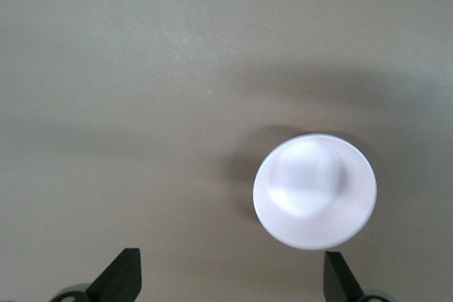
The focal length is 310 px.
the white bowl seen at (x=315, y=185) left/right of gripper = Right.
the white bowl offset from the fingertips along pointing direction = 7 in.
